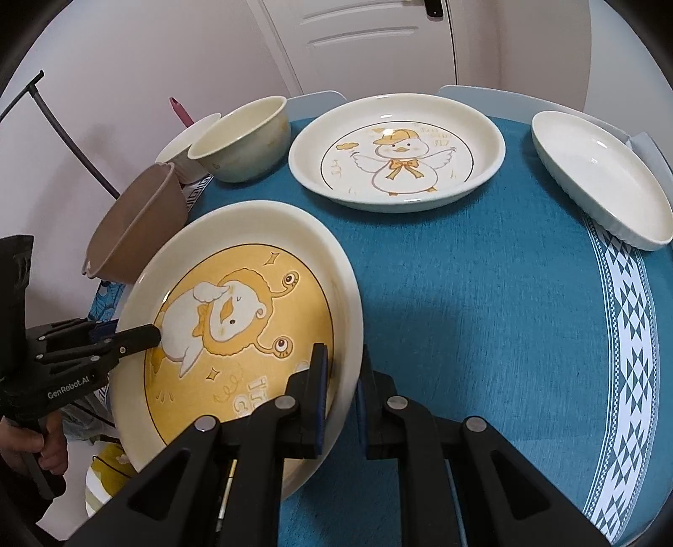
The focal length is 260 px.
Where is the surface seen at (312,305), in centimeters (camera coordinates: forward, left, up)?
(14.2, 1.3, -1.2)

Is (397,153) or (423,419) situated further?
(397,153)

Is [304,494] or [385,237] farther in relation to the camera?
[385,237]

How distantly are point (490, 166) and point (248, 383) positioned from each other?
200 mm

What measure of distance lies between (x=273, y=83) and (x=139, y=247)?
1.109 meters

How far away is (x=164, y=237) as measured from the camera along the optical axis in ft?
0.701

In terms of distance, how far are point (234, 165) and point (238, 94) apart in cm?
85.3

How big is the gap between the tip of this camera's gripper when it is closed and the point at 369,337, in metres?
0.024

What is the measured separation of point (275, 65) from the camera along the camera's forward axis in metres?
0.843

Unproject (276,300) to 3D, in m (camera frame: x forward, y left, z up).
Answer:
(0.153, 0.036, -0.010)

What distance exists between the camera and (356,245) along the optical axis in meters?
0.174

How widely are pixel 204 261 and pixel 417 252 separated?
15.6 centimetres

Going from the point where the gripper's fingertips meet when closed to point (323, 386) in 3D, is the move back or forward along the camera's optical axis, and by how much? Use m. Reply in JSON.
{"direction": "back", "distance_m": 0.043}

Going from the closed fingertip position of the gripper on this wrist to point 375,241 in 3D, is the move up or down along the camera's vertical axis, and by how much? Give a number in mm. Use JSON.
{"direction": "up", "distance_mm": 64}

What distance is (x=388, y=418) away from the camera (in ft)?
0.230

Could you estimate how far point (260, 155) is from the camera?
0.214 meters

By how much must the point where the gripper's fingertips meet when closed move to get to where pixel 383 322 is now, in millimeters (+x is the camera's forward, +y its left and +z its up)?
(16, -26, 14)

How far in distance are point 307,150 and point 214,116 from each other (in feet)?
0.637

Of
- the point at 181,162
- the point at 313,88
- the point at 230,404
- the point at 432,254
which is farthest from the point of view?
the point at 313,88

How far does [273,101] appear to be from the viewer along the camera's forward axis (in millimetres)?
221

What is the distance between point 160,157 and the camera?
0.264 meters

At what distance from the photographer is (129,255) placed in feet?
0.590

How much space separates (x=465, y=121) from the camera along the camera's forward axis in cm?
16.9

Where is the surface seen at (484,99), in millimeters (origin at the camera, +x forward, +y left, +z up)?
(180, -152, 188)

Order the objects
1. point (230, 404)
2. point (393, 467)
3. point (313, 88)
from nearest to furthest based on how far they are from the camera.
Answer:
1. point (393, 467)
2. point (230, 404)
3. point (313, 88)

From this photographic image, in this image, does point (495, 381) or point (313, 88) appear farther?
point (313, 88)

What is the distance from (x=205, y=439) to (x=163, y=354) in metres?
0.141
